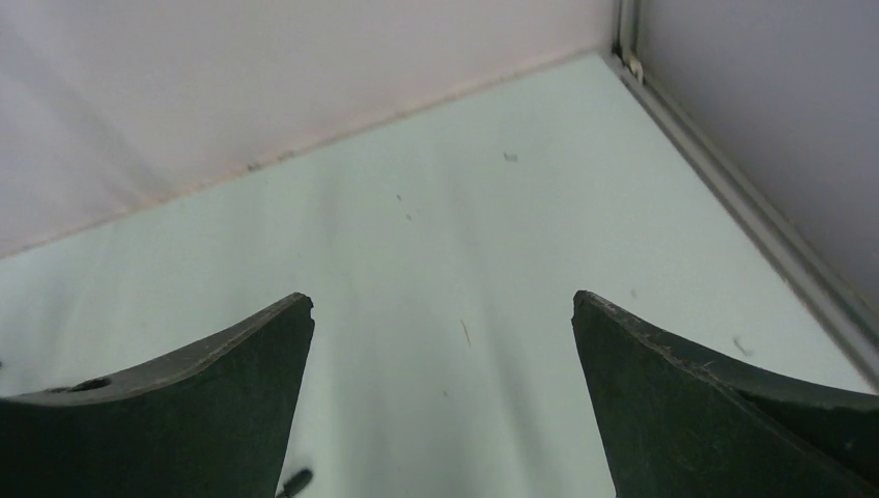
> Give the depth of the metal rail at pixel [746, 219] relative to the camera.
379 mm.
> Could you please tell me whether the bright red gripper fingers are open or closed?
They're open, but black, not red.
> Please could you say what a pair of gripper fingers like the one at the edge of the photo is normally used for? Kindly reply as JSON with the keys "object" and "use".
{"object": "gripper fingers", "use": "grasping and holding objects"}
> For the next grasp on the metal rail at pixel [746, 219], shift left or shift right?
Right.
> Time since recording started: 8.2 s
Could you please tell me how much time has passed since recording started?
8.2 seconds
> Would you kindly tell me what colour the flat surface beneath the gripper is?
The surface is a pale, slightly greenish white.
